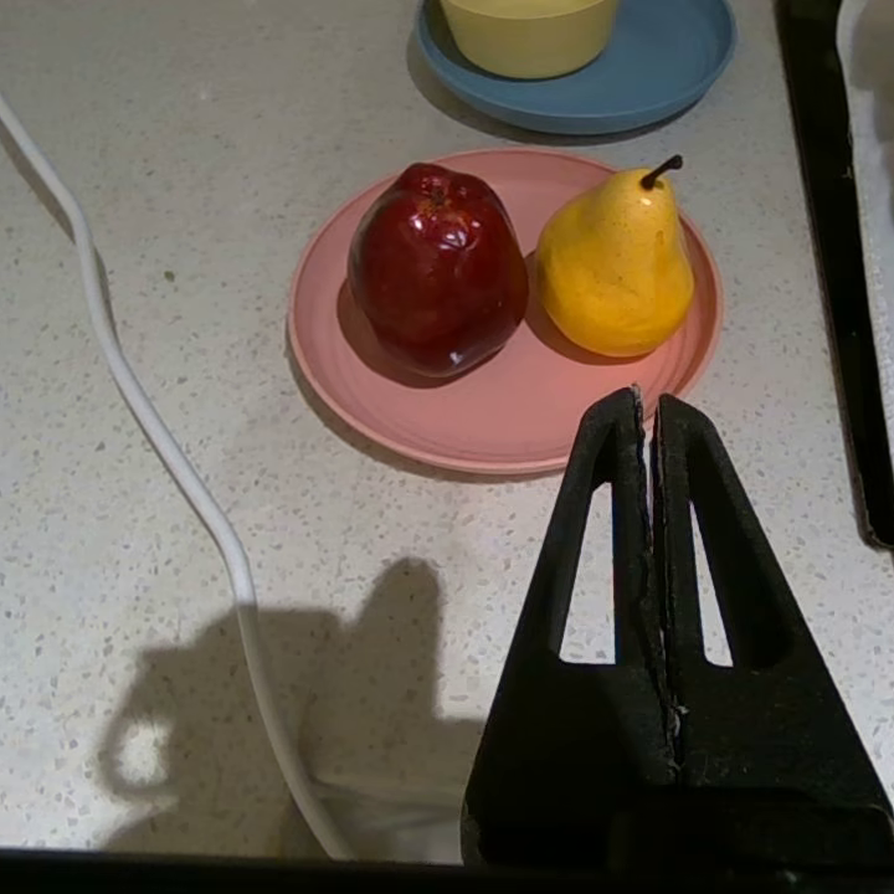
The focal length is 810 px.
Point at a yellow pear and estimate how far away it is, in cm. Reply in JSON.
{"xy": [617, 263], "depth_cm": 31.6}
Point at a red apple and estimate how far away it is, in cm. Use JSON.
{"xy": [436, 266], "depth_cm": 28.9}
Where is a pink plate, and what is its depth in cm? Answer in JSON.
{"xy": [505, 410], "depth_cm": 33.8}
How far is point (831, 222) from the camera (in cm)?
40.5
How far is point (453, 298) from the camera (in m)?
0.297
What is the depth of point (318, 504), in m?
0.316
